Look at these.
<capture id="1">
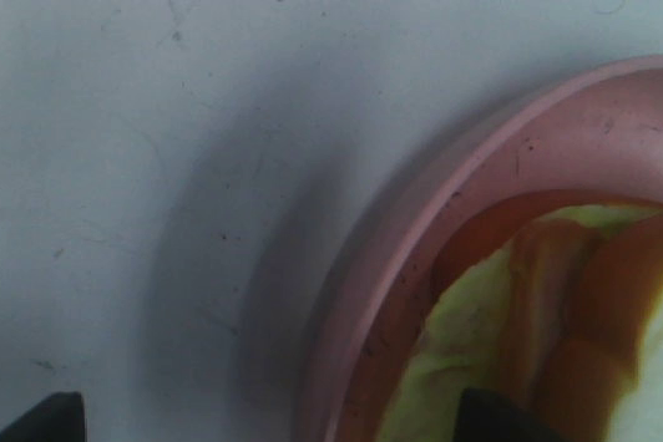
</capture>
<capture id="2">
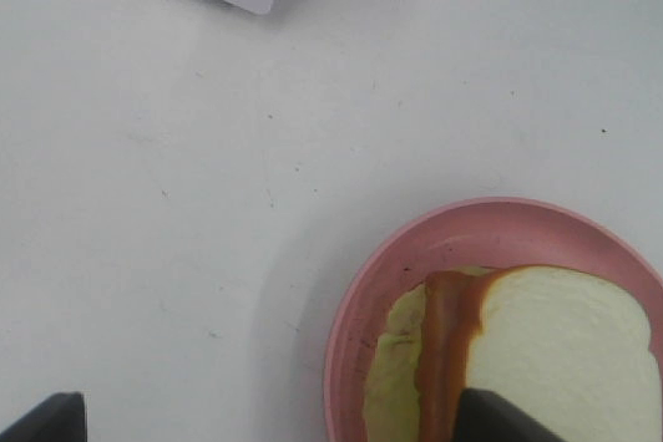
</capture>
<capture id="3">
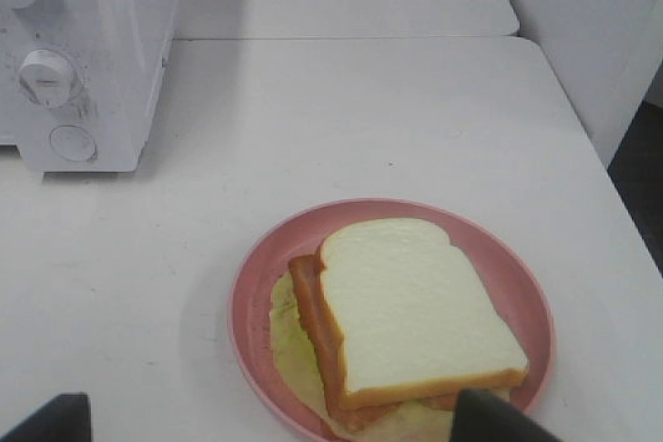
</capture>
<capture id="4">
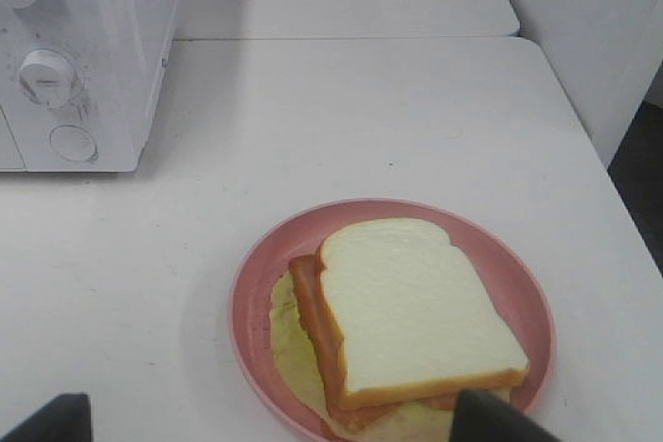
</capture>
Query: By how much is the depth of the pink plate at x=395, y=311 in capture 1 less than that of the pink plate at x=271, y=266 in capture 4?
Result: 11.4 inches
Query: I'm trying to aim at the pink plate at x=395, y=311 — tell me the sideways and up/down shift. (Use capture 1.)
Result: right by 1.3 inches, up by 0.3 inches
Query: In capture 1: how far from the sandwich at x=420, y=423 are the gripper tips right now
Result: 2.2 inches
